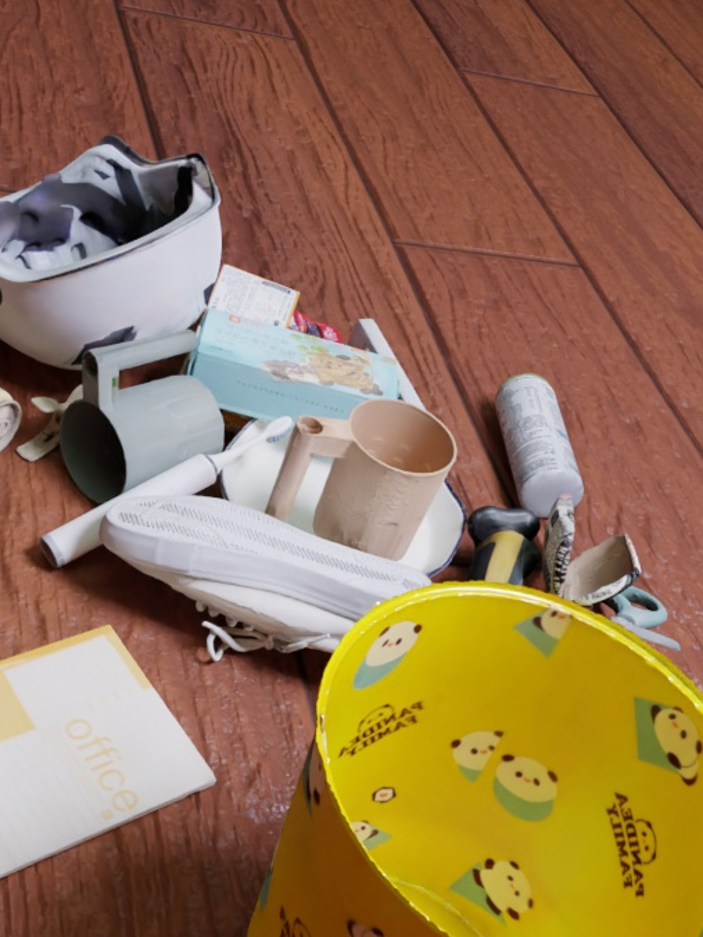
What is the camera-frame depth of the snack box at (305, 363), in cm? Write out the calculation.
Edge pixels: (196, 341), (400, 397)
Actual size across the view ≈ 17.8 cm
Size in pixels = √((400 − 196)² + (397 − 341)²) = 212 px
Focal length ≈ 1270 px
Depth = focal length × actual size / size in pixels = 1270 × 17.8 / 212 = 106.6 cm
